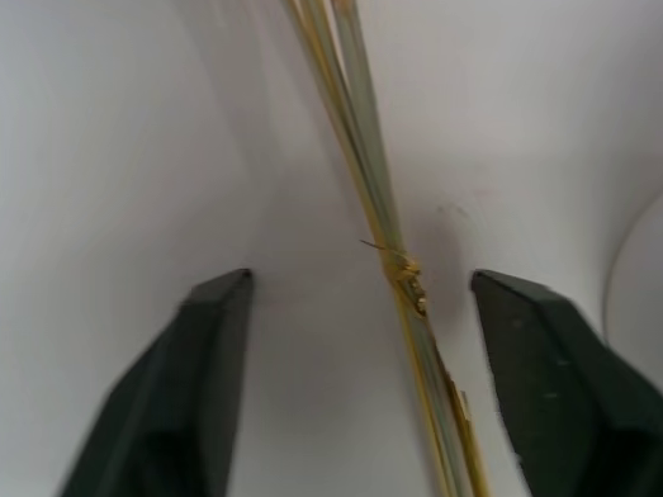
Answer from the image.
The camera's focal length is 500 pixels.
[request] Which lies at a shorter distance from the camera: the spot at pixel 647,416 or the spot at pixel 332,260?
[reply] spot at pixel 647,416
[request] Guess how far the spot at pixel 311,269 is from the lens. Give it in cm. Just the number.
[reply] 10.7
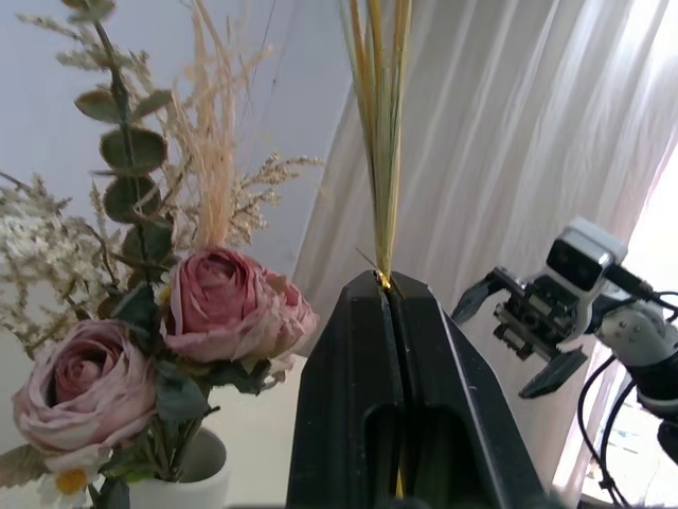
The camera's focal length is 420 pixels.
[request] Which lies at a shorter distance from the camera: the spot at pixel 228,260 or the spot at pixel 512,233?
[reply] spot at pixel 228,260
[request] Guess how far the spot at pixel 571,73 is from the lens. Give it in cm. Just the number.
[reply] 107.5
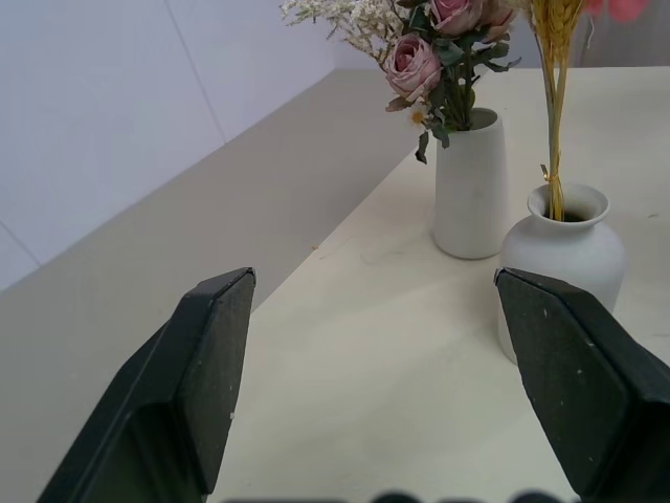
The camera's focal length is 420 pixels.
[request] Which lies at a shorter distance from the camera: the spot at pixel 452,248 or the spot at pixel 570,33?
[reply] spot at pixel 570,33
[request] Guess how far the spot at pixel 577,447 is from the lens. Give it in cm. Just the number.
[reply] 7.1
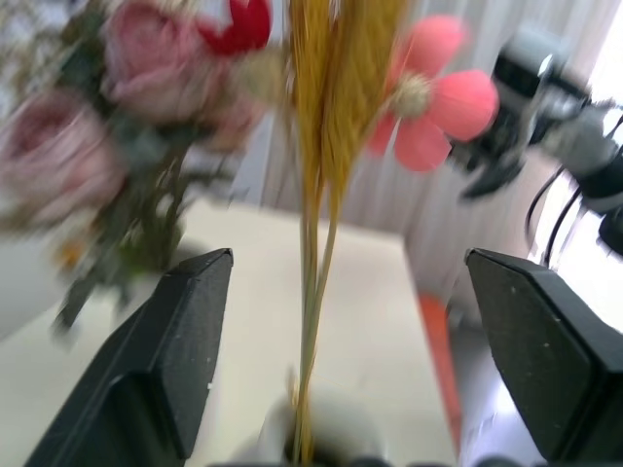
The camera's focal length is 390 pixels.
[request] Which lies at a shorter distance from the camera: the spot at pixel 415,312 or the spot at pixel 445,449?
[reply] spot at pixel 445,449
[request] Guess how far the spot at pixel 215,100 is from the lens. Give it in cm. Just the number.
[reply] 13.9
